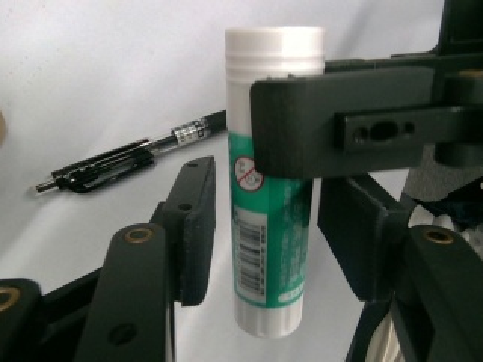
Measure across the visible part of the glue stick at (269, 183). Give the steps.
Physical size ≈ 2.3 cm
Edges: (229, 184), (311, 182)
Apparent size = √((311 - 229)² + (184 - 182)²) = 82 px
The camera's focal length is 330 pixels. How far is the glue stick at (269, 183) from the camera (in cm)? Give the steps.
Depth = focal length × physical size / apparent size = 330 × 2.3 / 82 = 9.3 cm
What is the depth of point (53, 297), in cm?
6.5
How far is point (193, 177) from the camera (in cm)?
9.8
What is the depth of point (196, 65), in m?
0.214
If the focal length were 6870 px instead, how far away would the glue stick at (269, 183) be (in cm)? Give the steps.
Depth = focal length × physical size / apparent size = 6870 × 2.3 / 82 = 192.7 cm
